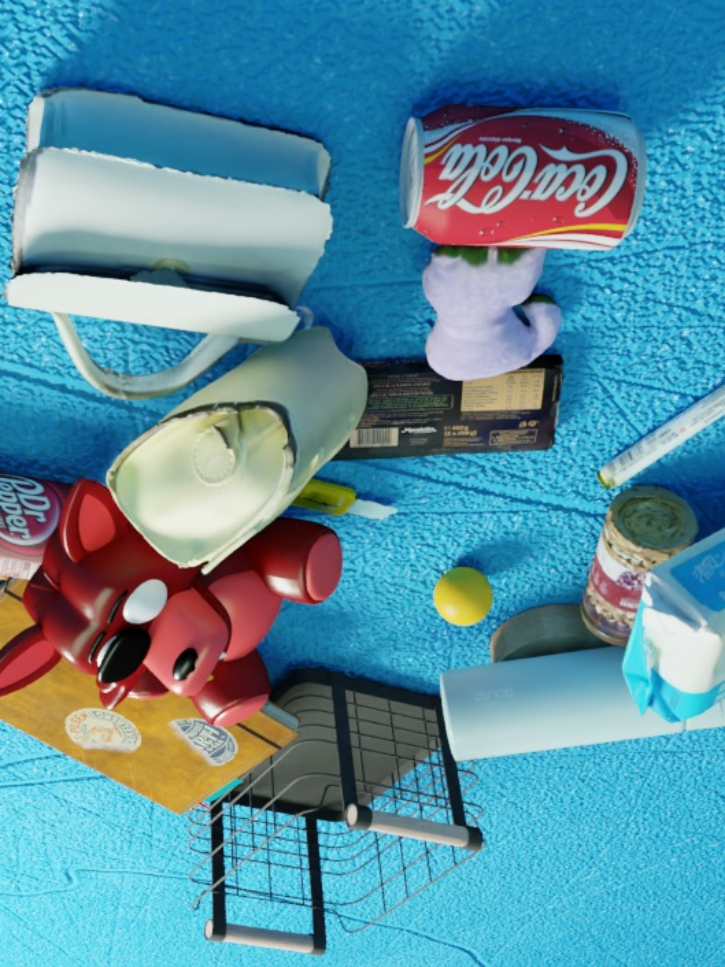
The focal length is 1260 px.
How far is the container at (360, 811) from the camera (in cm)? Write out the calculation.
Edges: (317, 668), (319, 955)
True span ~ 22.9 cm
Apparent span = sqrt((319 - 317)**2 + (955 - 668)**2) = 287 px
Depth = focal length * true span / apparent span = 1260 * 22.9 / 287 = 100.5 cm
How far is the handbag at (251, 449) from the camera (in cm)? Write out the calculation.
Edges: (139, 533), (357, 362)
True span ~ 14.8 cm
Apparent span = sqrt((357 - 139)**2 + (533 - 362)**2) = 277 px
Depth = focal length * true span / apparent span = 1260 * 14.8 / 277 = 67.3 cm
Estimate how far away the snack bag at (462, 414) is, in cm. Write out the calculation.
Edges: (335, 457), (562, 359)
True span ~ 14.5 cm
Apparent span = sqrt((562 - 335)**2 + (457 - 359)**2) = 247 px
Depth = focal length * true span / apparent span = 1260 * 14.5 / 247 = 74.0 cm
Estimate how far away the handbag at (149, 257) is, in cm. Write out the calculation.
Edges: (12, 238), (329, 238)
True span ~ 15.9 cm
Apparent span = 329 - 12 = 317 px
Depth = focal length * true span / apparent span = 1260 * 15.9 / 317 = 63.2 cm
